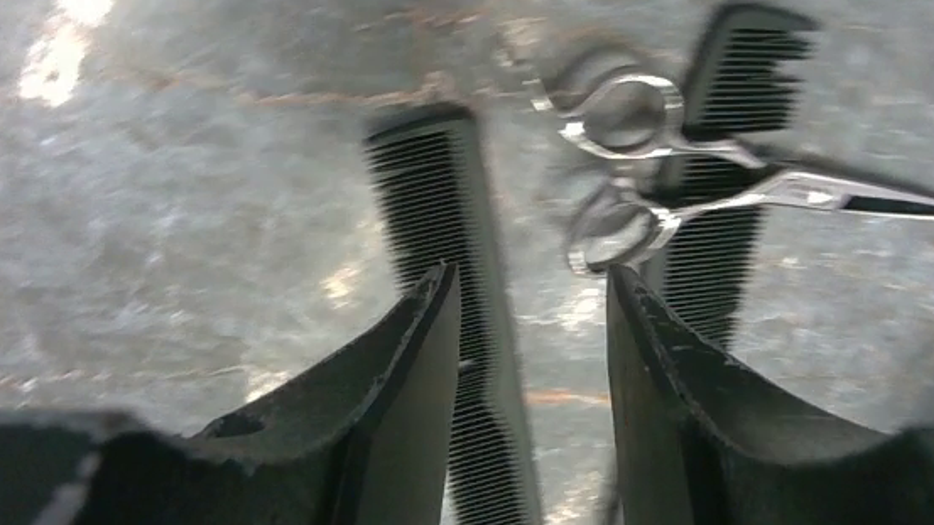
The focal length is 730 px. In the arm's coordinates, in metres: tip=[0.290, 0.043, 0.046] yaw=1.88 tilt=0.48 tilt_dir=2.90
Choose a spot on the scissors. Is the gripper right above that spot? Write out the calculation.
Scissors: at (801, 186)
Going straight down, the gripper lands at: (494, 198)
Gap right in the image ≈ 0.090 m
Gap up in the image ≈ -0.011 m
Image right, in the arm's axes = (cos(yaw), sin(yaw)) = (cos(1.88), sin(1.88)) = (-0.304, 0.953)
Image up, in the arm's axes = (-sin(yaw), cos(yaw)) = (-0.953, -0.304)
Move = gap right · image right + gap up · image up = 0.090 · (-0.304, 0.953) + (-0.011) · (-0.953, -0.304) = (-0.017, 0.089) m
Goal = tip + move = (0.290, 0.043) + (-0.017, 0.089) = (0.273, 0.132) m
Length of the move = √((-0.017)² + 0.089²) = 0.091 m
Lined up (within 0.02 m)? 0.091 ≥ 0.02, so no
